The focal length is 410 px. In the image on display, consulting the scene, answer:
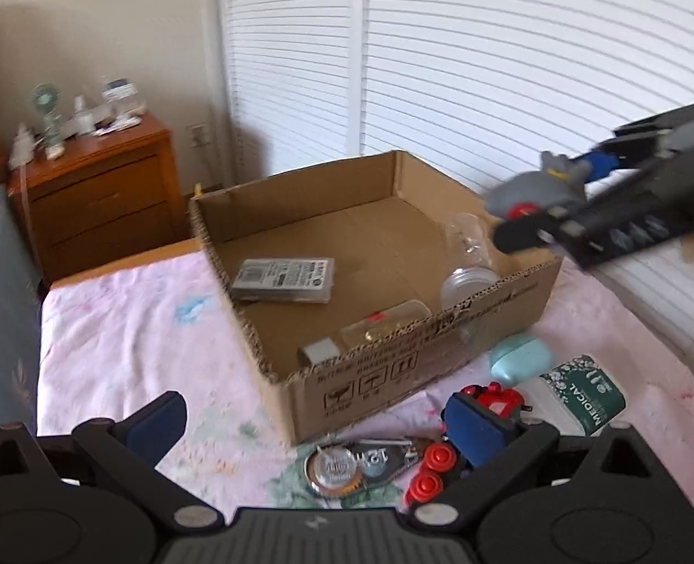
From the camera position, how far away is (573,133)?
1.559 ft

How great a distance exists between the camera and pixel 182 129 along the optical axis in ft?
4.457

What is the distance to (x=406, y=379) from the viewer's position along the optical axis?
0.882ft

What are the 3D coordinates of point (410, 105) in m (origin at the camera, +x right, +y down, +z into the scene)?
(0.120, -0.325, 0.698)

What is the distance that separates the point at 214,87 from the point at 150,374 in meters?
1.349

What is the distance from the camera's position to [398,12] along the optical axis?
0.612 metres

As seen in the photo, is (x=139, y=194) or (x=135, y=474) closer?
(x=135, y=474)

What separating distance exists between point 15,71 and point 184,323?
3.995 ft

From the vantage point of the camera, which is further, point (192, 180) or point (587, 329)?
point (192, 180)

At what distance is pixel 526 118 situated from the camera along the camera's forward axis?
52.7 cm

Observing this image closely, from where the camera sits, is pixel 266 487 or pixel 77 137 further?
pixel 77 137

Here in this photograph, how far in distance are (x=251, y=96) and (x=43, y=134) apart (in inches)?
27.22

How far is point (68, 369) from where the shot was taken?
0.943 ft

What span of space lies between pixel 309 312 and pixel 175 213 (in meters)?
0.949

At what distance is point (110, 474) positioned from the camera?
66 mm

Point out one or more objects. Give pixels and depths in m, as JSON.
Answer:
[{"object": "red toy", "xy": [436, 466], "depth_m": 0.218}, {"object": "labelled flat pack", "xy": [286, 280], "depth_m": 0.338}, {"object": "green-white pack", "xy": [582, 397], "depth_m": 0.237}]

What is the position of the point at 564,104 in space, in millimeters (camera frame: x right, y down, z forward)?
(302, -245, 467)

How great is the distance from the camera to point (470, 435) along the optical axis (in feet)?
0.388
